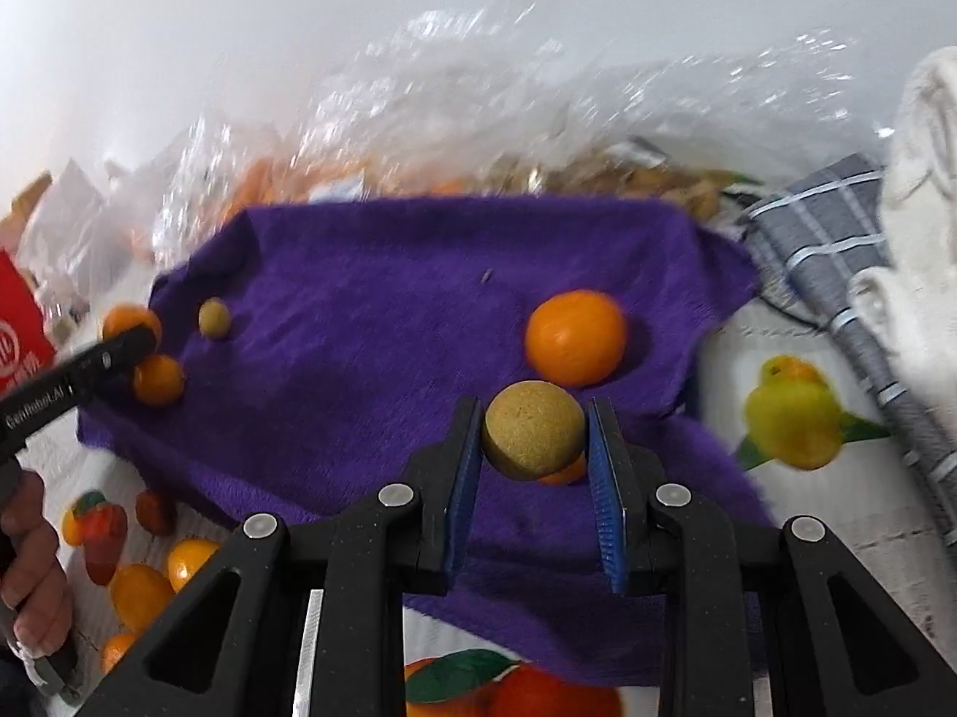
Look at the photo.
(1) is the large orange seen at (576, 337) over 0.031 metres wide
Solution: yes
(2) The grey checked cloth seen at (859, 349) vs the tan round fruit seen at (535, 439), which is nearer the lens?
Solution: tan round fruit
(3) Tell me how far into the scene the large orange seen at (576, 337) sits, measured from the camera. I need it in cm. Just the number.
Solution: 17.7
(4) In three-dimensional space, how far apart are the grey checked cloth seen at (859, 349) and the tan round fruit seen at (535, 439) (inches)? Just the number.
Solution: 6.2
